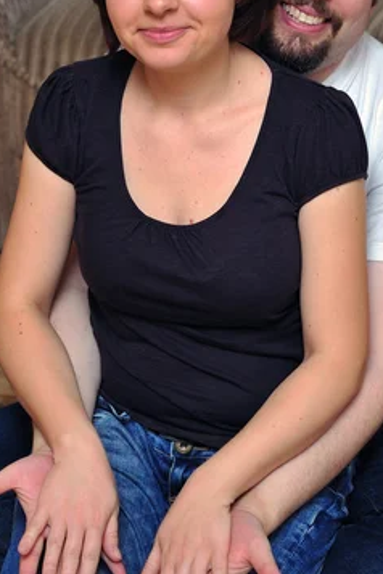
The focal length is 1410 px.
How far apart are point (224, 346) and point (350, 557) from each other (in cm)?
30

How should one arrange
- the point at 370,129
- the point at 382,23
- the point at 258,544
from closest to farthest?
the point at 258,544, the point at 370,129, the point at 382,23

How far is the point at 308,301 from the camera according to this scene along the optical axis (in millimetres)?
1512

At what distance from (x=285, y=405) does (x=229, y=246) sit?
18cm

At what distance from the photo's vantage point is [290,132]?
1.52 m

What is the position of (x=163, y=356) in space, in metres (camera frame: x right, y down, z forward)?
(-0.03, 0.08, 1.60)

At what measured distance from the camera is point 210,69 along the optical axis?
1.54 meters

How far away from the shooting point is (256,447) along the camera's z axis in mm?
1495

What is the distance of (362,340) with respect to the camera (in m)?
1.53

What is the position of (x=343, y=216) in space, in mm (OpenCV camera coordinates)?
(161, -75, 1491)

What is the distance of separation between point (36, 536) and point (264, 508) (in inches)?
9.6

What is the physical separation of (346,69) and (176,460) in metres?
0.54

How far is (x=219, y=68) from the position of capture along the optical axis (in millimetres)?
1545

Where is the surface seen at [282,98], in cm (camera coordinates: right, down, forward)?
(10, -21, 155)

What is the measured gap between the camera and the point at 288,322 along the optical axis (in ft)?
5.21

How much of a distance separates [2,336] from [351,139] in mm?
464

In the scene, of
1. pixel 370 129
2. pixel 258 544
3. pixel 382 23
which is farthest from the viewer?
pixel 382 23

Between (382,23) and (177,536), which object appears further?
(382,23)

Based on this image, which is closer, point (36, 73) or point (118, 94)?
point (118, 94)

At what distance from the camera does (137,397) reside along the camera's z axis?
5.36 feet

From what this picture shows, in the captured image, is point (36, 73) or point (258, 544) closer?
point (258, 544)

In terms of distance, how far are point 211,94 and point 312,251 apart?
215 millimetres

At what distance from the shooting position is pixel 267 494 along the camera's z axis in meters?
1.51
